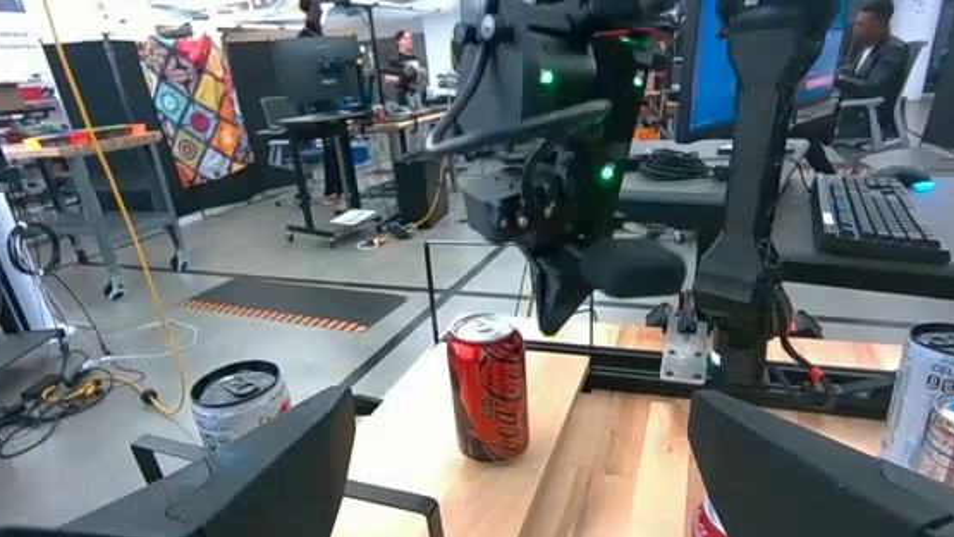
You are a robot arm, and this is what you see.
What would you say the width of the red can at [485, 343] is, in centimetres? 6.1 cm
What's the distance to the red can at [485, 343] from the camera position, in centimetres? 44.8 cm
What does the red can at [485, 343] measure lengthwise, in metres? 0.130 m
